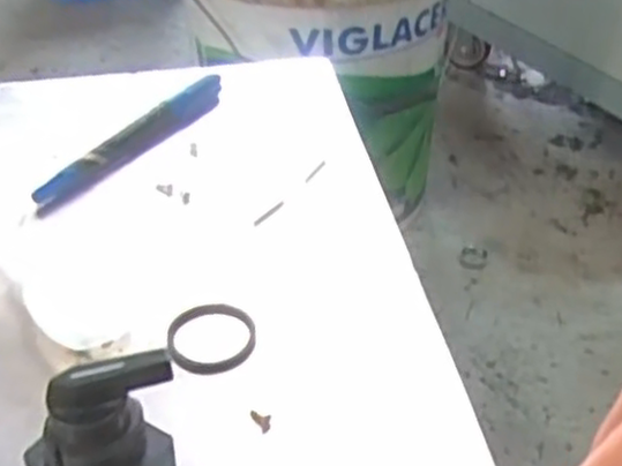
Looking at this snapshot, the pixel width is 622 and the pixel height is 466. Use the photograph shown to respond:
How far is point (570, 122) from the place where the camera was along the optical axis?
1.18 metres

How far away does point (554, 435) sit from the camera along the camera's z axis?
74.6 cm

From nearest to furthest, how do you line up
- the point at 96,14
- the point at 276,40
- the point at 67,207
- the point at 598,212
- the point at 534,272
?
the point at 67,207, the point at 276,40, the point at 534,272, the point at 598,212, the point at 96,14

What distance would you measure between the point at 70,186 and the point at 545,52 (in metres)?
0.77

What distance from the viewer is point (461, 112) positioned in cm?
120.9

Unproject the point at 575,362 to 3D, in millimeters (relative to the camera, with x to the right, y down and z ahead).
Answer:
(257, 126, 814)

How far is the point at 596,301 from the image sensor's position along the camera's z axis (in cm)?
88.8

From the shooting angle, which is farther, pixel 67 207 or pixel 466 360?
pixel 466 360

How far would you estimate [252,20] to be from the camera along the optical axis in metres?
0.78

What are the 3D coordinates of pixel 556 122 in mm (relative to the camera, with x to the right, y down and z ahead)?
(348, -156, 1191)

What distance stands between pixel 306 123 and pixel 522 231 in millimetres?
601

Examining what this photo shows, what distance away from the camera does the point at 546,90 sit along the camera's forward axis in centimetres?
125.4

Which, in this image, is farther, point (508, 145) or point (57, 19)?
point (57, 19)

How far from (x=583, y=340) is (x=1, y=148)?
604 millimetres

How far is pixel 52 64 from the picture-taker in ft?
4.52

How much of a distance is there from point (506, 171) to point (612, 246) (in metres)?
0.18

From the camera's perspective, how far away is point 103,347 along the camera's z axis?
32.5 cm

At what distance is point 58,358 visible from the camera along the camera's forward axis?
0.32 meters

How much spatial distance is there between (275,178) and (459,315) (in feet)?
1.62

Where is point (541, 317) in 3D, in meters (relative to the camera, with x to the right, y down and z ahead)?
(0.236, 0.087, 0.857)

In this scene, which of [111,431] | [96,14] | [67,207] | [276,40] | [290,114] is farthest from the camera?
[96,14]

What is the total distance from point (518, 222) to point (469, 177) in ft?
0.34

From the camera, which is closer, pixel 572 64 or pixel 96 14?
pixel 572 64
